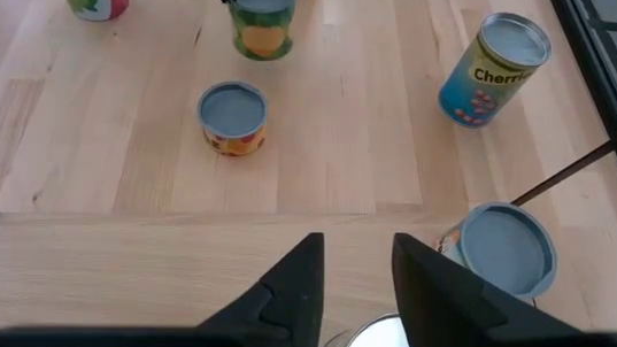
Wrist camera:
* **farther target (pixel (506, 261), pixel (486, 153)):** Pixel (486, 153)
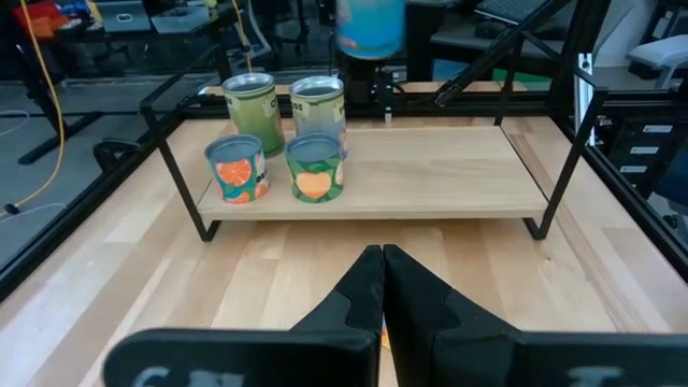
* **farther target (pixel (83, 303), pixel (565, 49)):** Pixel (565, 49)
